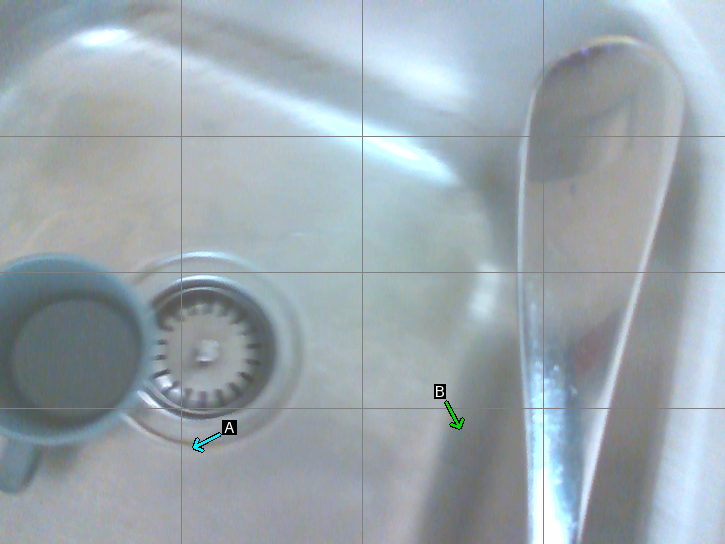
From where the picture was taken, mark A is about 15.5 inches away.
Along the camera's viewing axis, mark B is 16.5 inches out.
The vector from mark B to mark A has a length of 6.2 inches.
